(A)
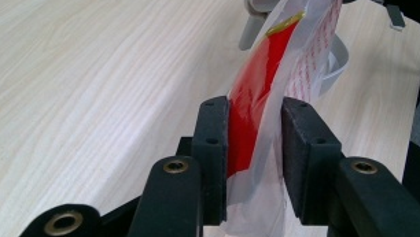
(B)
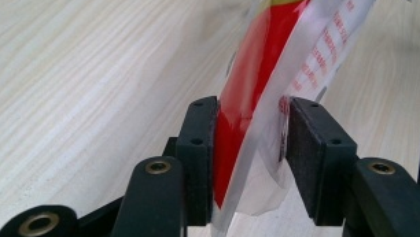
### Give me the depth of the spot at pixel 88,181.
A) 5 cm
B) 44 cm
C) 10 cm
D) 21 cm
D)

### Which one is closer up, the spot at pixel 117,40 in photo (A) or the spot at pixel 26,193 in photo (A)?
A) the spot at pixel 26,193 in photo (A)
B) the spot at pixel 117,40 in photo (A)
A)

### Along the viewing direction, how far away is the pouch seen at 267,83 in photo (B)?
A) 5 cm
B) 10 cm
B)

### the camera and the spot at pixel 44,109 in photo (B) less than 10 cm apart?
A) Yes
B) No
B)

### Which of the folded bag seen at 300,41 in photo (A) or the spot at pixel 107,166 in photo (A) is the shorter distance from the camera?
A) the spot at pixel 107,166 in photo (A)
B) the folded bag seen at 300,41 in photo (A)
B)

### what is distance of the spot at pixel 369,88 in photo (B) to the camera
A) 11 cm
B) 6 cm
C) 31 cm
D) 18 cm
C)

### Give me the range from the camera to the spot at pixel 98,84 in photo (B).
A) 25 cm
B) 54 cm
A)

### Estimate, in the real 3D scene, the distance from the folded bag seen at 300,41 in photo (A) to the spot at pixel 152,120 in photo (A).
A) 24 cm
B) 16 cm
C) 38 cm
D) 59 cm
A)

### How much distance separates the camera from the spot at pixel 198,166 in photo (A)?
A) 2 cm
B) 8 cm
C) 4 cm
B)

